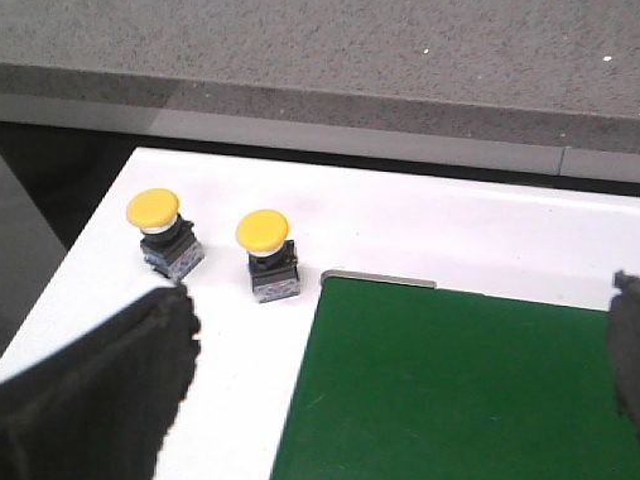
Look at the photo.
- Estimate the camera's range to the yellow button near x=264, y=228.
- Approximately 44.7 centimetres.
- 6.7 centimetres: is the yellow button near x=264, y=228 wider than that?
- No.
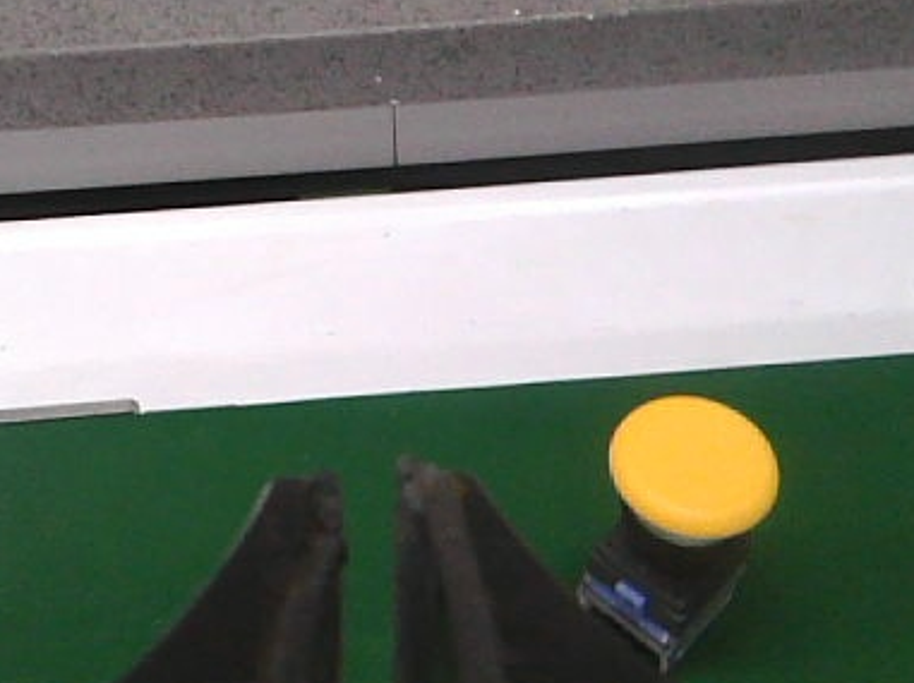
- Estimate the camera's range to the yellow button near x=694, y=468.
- Approximately 26.8 centimetres.
